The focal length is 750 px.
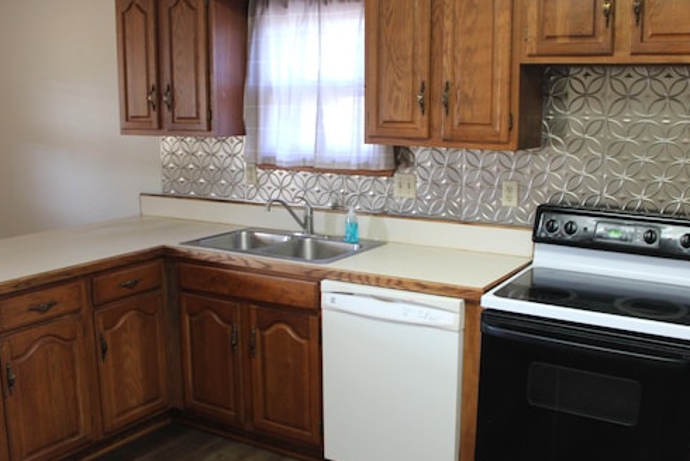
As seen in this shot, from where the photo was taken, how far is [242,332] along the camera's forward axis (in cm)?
316

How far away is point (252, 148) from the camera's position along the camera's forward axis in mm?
3726

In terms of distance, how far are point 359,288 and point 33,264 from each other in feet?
4.20

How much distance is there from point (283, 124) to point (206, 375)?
48.0 inches

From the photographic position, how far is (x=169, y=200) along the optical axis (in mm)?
4105

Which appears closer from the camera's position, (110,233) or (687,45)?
(687,45)

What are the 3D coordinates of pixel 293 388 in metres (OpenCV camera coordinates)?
(-0.21, 0.64, 3.05)

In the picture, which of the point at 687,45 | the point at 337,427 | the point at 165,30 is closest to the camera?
the point at 687,45

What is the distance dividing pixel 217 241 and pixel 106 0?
1743 millimetres

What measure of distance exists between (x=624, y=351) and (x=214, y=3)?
2381 mm

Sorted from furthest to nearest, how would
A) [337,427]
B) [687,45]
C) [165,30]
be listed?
[165,30], [337,427], [687,45]

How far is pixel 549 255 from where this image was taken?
9.62ft

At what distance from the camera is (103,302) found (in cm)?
310

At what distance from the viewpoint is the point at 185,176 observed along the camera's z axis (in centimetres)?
407

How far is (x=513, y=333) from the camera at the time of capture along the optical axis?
2459 millimetres

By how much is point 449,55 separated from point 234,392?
1661mm

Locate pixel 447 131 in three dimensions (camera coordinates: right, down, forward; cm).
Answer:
(39, -38, 290)

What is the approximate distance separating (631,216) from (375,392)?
45.4 inches

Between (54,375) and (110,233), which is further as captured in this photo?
(110,233)

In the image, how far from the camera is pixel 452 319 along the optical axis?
257 cm

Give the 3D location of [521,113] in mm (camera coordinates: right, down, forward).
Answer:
(656, -434, 2774)

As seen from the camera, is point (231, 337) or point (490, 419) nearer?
point (490, 419)

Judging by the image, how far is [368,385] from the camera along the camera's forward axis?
2807 millimetres
